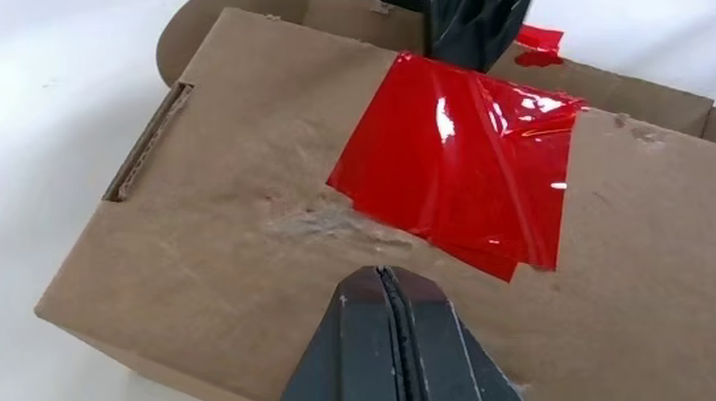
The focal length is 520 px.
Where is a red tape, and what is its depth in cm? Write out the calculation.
Location: (456, 154)
Edges: (350, 138), (563, 195)
Size in the image = sqrt((563 - 350)^2 + (195 - 138)^2) = 220 px
Physical size: about 4.8 cm
Distance from the camera = focal length * physical size / size in the image = 520 * 4.8 / 220 = 11.3 cm
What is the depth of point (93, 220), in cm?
10.8
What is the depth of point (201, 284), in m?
0.102
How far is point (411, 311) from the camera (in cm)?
7.7
